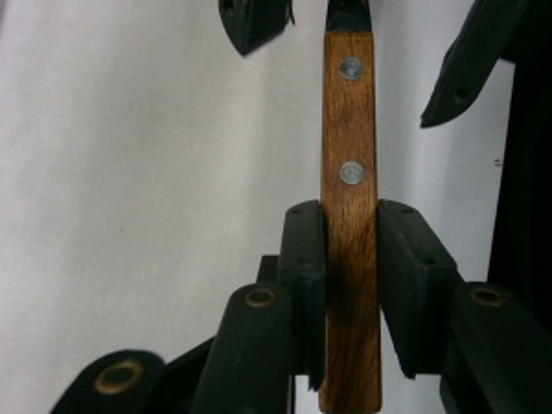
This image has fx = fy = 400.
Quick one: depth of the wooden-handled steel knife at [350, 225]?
Looks like 8.7 centimeters.
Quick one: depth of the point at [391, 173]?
Looks like 15.3 centimeters.
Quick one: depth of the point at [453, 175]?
Looks like 14.9 centimeters.
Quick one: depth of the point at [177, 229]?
Looks like 16.4 centimeters.
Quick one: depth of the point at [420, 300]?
Looks like 6.7 centimeters.
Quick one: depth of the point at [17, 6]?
Looks like 18.6 centimeters.
